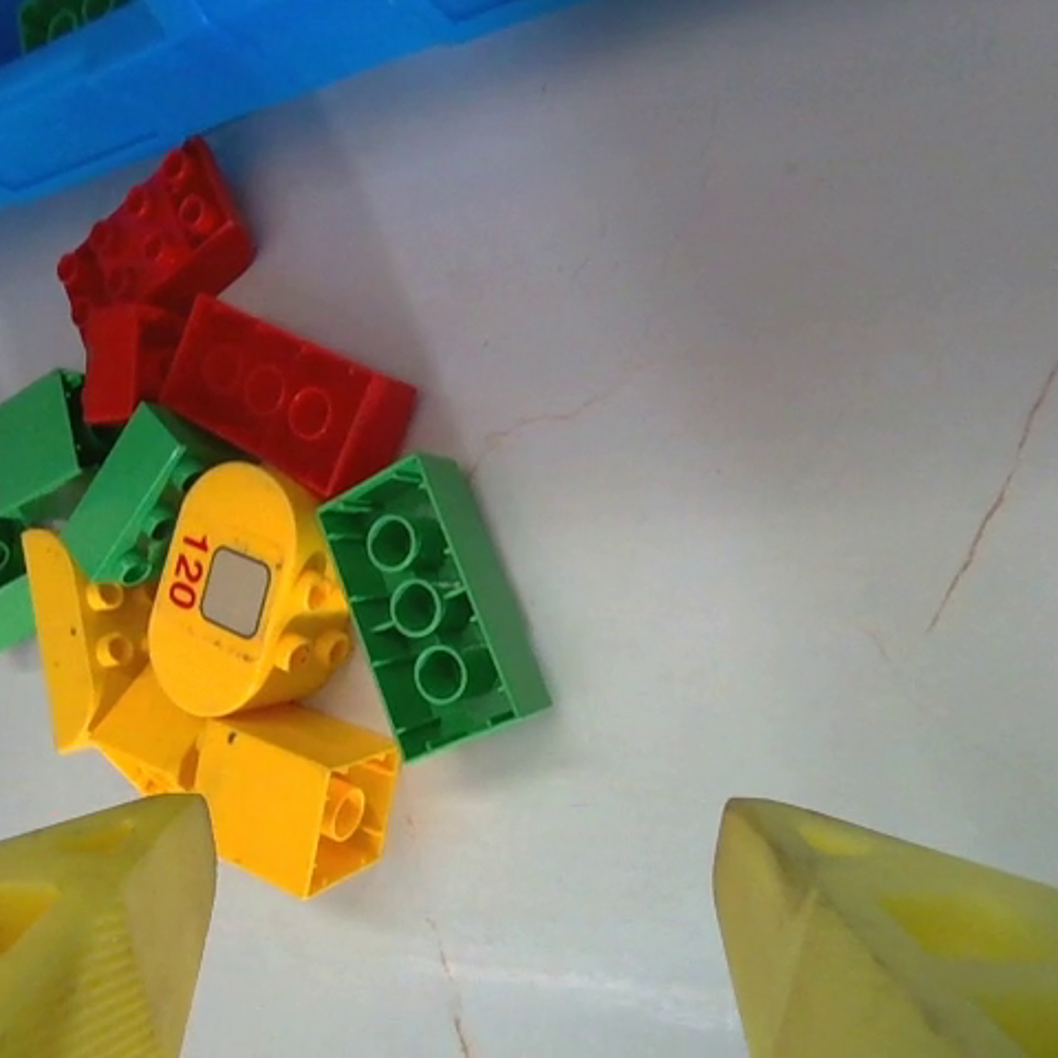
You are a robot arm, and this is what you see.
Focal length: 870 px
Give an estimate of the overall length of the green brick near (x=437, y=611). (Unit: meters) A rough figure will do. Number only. 0.06
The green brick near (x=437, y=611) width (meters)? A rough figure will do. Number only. 0.04
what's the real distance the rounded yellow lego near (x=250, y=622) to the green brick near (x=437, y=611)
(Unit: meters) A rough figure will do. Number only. 0.05
